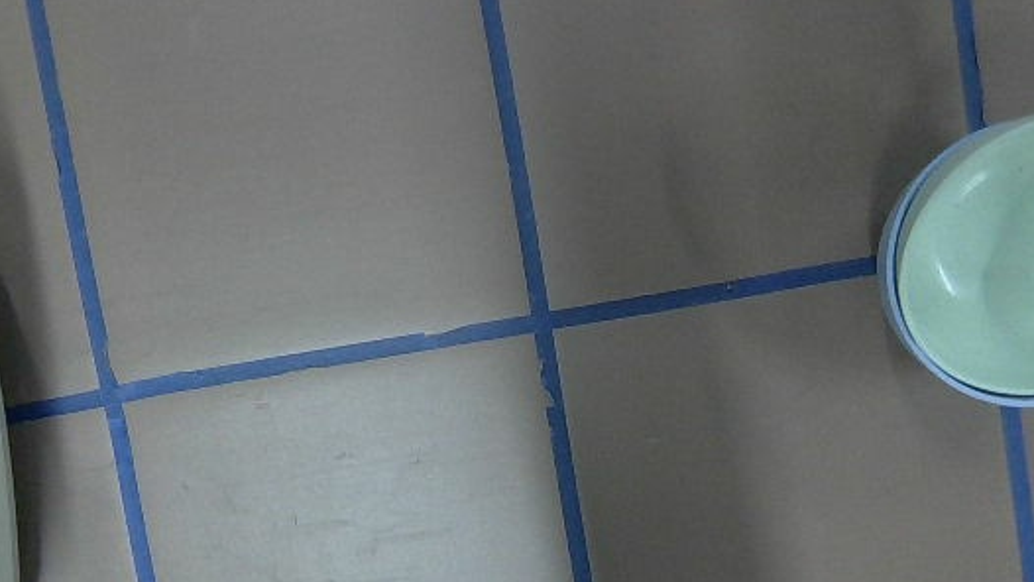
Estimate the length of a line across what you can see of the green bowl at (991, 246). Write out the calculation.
Real size ≈ 11.9 cm
Edges: (990, 132), (990, 392)
Size in pixels = 392 − 132 = 260 px
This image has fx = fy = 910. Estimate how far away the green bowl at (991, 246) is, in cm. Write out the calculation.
Depth = focal length × real size / size in pixels = 910 × 11.9 / 260 = 41.6 cm
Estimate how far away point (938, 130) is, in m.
0.476
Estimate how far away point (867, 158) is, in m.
0.477
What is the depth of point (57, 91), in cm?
48.3
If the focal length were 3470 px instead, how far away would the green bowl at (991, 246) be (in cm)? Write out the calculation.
Depth = focal length × real size / size in pixels = 3470 × 11.9 / 260 = 158.8 cm
